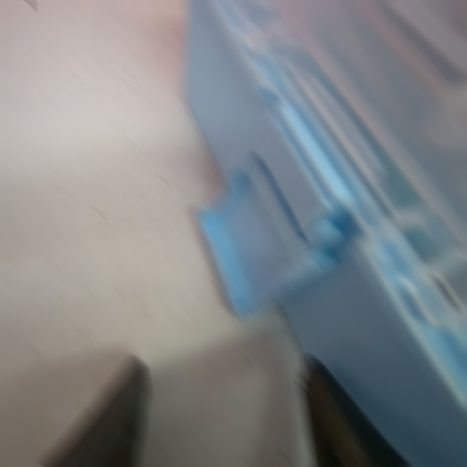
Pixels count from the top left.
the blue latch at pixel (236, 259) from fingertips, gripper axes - 7 millimeters right; 24 millimeters up; 38 millimeters forward
